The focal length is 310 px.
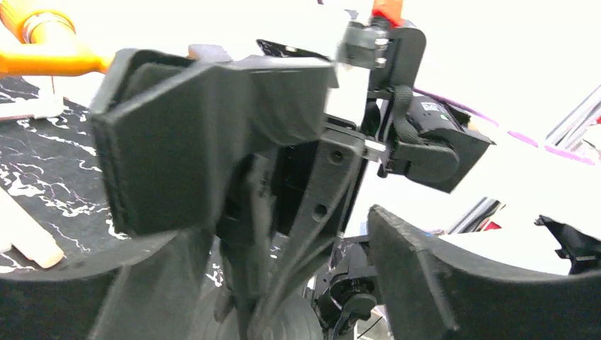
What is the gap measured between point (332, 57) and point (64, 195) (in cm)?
49.2

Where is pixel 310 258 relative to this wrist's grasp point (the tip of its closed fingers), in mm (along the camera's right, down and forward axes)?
(12, 35, 38)

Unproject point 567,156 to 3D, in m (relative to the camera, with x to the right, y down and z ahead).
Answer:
(0.257, -0.015, 0.285)

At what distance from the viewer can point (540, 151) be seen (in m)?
0.267

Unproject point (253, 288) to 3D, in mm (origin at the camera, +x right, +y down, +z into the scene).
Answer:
(-21, 57, 152)

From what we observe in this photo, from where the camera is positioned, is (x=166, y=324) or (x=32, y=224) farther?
(x=32, y=224)

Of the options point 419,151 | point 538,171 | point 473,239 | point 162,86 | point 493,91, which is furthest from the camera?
point 493,91

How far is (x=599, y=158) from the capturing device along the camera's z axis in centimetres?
50.7

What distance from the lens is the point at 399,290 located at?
0.339ft

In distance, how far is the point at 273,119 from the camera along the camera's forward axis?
0.301 feet

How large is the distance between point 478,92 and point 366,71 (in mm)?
463

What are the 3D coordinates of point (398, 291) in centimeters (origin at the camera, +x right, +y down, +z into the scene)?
(3.5, 4.0, 10.3)

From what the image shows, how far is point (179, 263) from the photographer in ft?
0.337

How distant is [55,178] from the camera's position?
1.550 ft

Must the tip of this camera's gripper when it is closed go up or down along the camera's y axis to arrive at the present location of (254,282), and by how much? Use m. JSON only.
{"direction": "down", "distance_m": 0.036}

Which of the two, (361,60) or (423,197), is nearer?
(361,60)

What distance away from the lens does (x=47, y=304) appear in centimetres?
4.9

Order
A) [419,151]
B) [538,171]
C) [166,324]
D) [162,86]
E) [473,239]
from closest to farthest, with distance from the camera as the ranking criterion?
[162,86] → [166,324] → [419,151] → [538,171] → [473,239]

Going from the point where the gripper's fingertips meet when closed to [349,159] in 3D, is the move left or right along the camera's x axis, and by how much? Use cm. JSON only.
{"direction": "right", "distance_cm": 3.1}

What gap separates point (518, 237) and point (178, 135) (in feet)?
1.358

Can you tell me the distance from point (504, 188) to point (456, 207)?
0.426 meters

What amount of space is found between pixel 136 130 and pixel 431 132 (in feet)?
0.744

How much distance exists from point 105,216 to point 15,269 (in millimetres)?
118

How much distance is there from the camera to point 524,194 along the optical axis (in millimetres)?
274

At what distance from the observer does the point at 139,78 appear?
0.205 feet

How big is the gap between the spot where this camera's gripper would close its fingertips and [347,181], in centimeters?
3.7

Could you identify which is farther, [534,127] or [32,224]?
[534,127]
